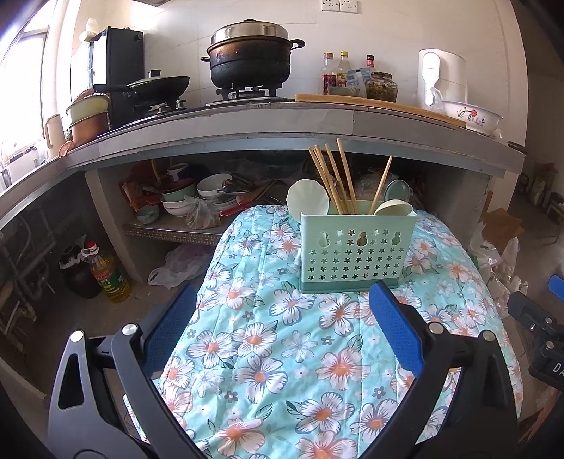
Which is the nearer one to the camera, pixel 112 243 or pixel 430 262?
pixel 430 262

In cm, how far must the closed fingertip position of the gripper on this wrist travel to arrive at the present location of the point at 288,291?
23.6

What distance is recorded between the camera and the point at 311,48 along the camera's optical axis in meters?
0.722

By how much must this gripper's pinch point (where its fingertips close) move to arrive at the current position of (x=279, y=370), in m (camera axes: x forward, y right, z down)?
(0.105, -0.005, 0.155)

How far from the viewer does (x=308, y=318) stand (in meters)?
0.305

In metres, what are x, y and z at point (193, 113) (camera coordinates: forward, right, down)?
(0.437, -0.214, -0.265)

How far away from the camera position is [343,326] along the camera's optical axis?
11.51 inches

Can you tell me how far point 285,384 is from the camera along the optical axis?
0.217 metres

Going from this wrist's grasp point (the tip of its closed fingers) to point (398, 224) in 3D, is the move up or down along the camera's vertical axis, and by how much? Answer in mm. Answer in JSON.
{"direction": "up", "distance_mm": 35}

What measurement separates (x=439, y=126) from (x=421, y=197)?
0.445m

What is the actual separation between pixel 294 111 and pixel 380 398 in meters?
0.519

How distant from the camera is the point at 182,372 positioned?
0.225 metres

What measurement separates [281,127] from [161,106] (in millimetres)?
433

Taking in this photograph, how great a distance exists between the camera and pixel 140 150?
50.2cm

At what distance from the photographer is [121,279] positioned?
855 millimetres

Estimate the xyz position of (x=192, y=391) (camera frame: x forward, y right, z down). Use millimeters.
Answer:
(200, -118, 216)

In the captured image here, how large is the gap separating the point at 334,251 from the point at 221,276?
211mm

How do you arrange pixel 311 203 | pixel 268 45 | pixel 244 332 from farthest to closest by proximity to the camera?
pixel 268 45 > pixel 311 203 > pixel 244 332

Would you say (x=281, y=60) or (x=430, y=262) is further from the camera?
(x=281, y=60)

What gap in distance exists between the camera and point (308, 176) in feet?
3.038

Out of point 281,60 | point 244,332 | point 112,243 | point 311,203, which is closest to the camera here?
point 244,332

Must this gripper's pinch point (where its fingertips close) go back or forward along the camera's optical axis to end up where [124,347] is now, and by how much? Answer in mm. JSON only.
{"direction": "back", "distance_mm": 77}

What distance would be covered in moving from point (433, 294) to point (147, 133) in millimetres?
762

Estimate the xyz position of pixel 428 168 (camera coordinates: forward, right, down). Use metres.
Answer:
(0.690, 0.566, -0.217)

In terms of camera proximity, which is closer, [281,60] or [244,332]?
[244,332]

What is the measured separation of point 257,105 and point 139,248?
92.5cm

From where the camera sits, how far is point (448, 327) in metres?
0.245
